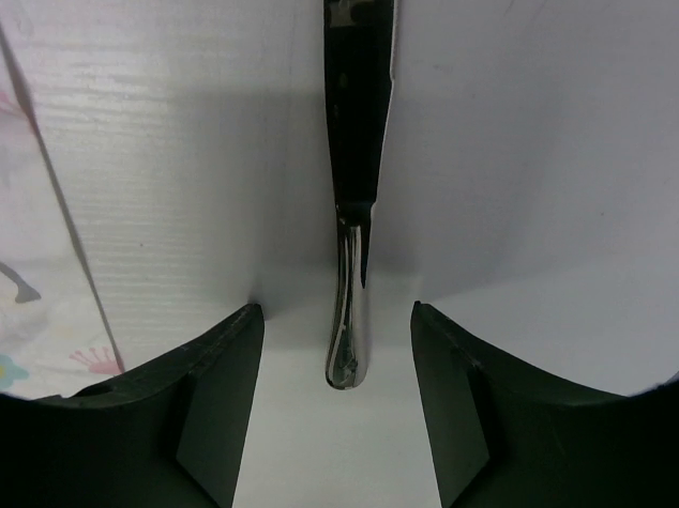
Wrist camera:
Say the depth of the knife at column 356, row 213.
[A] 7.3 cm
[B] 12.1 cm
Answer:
[B] 12.1 cm
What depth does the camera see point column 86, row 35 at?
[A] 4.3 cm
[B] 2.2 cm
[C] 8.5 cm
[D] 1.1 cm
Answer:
[C] 8.5 cm
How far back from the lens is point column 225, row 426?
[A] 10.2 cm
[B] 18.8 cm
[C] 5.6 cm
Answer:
[A] 10.2 cm
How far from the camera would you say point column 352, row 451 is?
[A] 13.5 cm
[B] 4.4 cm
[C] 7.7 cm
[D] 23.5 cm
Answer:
[D] 23.5 cm
